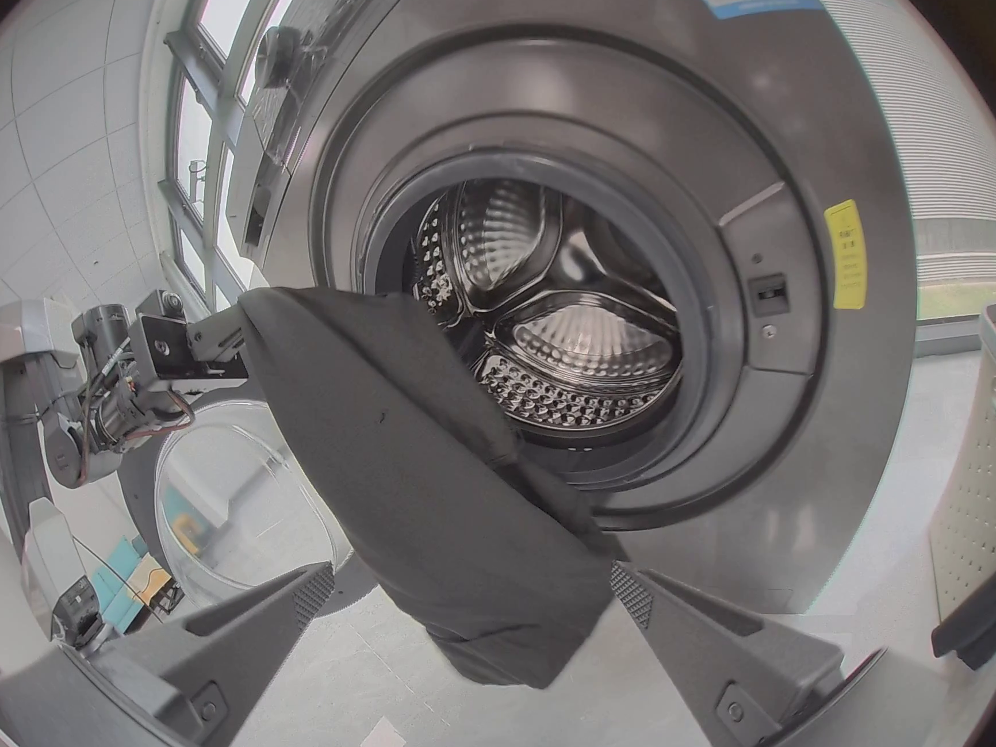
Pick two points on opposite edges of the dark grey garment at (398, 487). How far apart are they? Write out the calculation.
Physical size ≈ 14.0 cm
Edge pixels: (345, 532), (497, 405)
Size in the image = sqrt((497 - 345)^2 + (532 - 405)^2) = 198 px
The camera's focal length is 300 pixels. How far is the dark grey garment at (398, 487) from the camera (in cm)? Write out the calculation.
Depth = focal length * physical size / size in the image = 300 * 14.0 / 198 = 21.2 cm
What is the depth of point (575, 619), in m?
0.24
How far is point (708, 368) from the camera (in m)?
0.15
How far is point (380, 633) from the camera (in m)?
0.63
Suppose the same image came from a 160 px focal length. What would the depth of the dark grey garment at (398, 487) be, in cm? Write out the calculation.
Depth = focal length * physical size / size in the image = 160 * 14.0 / 198 = 11.3 cm
